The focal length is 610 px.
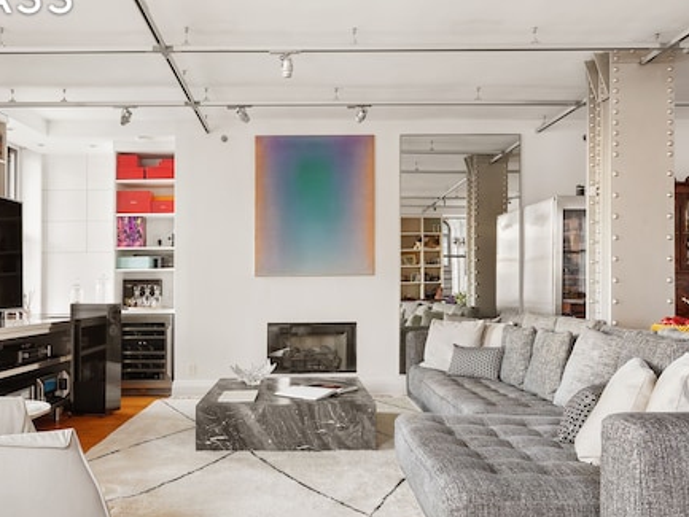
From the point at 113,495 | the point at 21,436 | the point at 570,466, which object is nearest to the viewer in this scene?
the point at 21,436

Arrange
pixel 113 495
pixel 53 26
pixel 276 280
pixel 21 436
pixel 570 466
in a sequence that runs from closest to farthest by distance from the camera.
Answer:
pixel 21 436 < pixel 570 466 < pixel 113 495 < pixel 53 26 < pixel 276 280

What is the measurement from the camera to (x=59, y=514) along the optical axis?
70.5 inches

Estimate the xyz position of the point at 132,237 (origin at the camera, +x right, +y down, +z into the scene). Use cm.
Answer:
(-226, -22, 639)

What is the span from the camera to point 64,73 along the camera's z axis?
4.90 m

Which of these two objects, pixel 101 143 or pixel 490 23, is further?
pixel 101 143

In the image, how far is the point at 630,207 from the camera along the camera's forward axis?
4.74 metres

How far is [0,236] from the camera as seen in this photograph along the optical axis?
15.3 feet

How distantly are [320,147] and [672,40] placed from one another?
315 centimetres

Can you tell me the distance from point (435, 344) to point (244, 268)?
2124 mm

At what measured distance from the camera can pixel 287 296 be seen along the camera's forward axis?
6242 millimetres

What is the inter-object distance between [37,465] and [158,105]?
394cm

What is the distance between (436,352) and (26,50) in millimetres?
3828

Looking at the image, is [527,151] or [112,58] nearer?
[112,58]

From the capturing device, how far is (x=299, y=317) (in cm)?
624

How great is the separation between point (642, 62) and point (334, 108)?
8.52 ft

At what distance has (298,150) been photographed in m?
6.33

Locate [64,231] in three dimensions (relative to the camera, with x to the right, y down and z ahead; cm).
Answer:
(-310, -30, 657)

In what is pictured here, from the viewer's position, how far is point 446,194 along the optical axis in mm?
6748

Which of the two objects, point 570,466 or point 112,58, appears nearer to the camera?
point 570,466

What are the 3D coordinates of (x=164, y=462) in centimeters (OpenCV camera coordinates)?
(-108, 122, 355)

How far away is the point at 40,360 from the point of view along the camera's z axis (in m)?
4.63

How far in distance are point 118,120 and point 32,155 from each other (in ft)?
3.89
